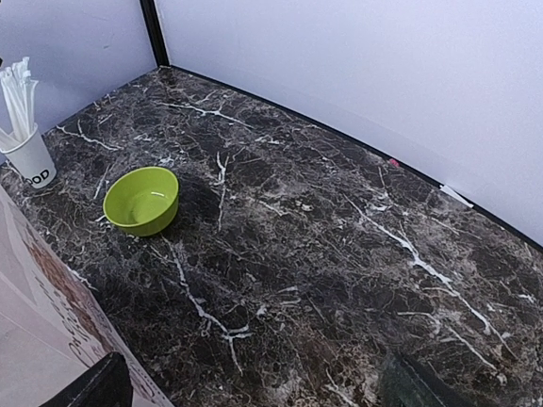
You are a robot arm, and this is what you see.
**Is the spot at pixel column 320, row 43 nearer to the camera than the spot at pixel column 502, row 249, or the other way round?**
The spot at pixel column 502, row 249.

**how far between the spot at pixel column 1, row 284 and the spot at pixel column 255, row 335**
27.8 centimetres.

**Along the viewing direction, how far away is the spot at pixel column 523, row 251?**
37.7 centimetres.

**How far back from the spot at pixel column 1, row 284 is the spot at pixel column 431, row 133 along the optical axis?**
35.7 centimetres.

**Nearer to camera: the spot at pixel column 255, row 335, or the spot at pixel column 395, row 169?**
The spot at pixel column 255, row 335.

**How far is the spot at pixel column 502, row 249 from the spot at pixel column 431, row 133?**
20.7 centimetres.

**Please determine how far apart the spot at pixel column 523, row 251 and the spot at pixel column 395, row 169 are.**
24.6 centimetres.

